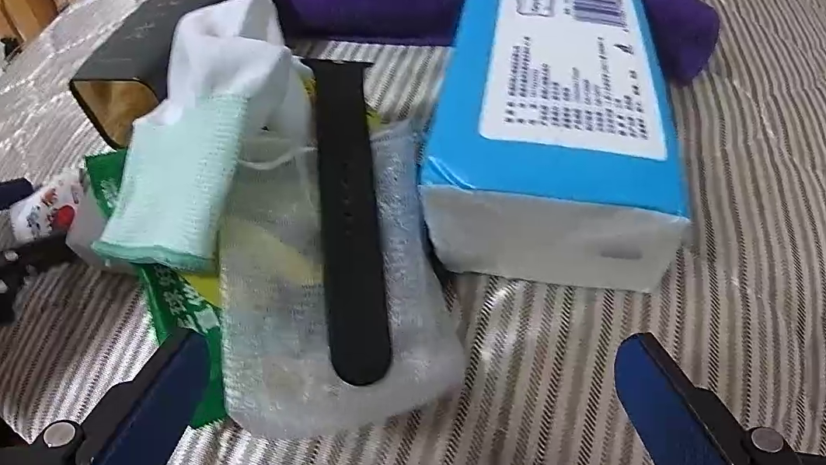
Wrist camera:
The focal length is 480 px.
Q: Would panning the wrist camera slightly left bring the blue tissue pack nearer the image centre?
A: no
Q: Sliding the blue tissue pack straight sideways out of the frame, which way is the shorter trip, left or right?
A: right
